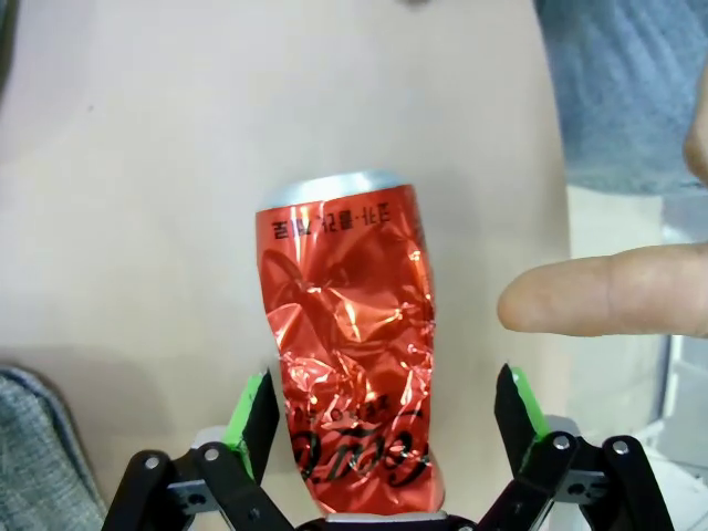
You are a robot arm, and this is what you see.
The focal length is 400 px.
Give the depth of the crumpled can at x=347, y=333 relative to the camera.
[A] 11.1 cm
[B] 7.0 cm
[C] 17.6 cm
[A] 11.1 cm
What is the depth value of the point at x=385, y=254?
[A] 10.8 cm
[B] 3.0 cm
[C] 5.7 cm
[A] 10.8 cm
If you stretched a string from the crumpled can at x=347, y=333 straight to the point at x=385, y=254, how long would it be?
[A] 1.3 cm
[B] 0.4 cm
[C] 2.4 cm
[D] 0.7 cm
[C] 2.4 cm
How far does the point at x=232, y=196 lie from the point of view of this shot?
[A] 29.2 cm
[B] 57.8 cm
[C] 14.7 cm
[C] 14.7 cm
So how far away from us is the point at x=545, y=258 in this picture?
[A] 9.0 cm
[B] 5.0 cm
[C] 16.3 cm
[C] 16.3 cm
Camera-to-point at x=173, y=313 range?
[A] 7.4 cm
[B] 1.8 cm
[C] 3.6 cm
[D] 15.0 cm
[D] 15.0 cm
